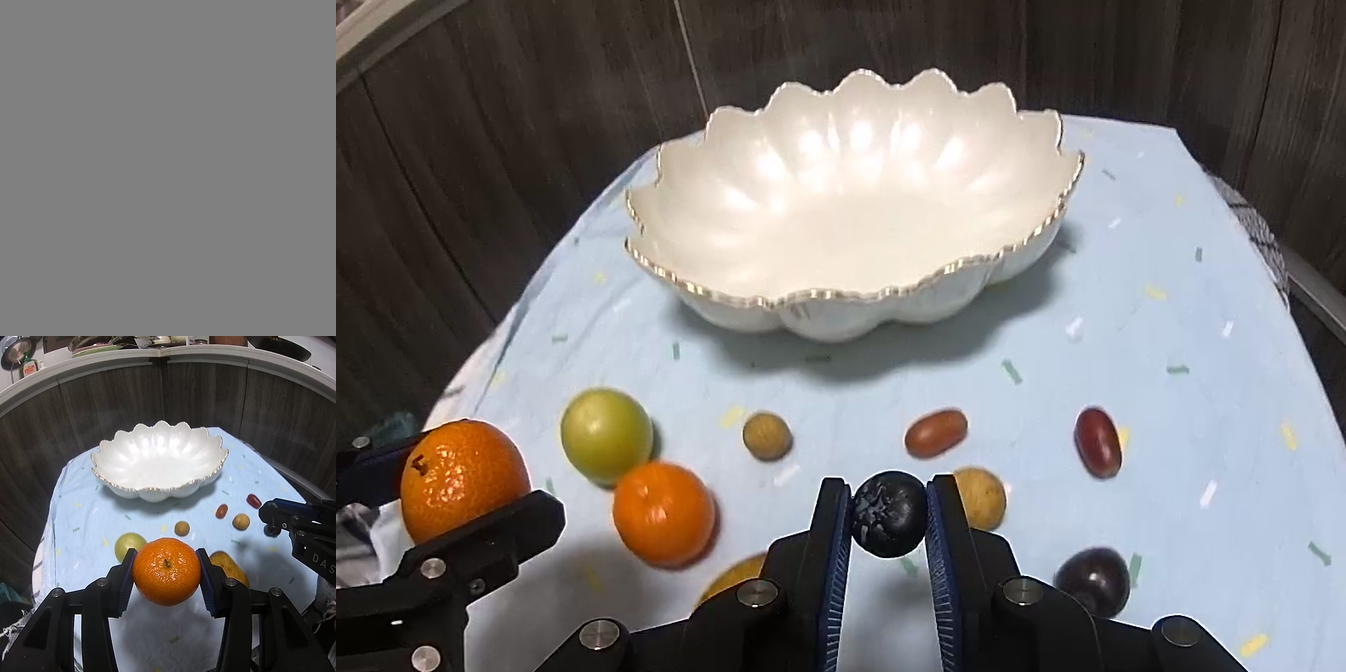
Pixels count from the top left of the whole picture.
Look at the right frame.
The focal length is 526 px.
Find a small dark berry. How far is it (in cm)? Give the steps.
Location: (889, 514)
Edge pixels: (889, 472), (889, 559)
Apparent size = 559 − 472 = 87 px
Actual size ≈ 2.0 cm
Depth = focal length × actual size ÷ apparent size = 526 × 2.0 ÷ 87 = 12.1 cm
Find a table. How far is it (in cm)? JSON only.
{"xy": [1261, 364], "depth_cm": 23.7}
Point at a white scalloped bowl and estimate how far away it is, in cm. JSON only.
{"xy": [853, 193], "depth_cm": 38.1}
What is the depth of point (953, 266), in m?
0.215
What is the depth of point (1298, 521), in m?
0.177
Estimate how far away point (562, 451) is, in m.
0.252
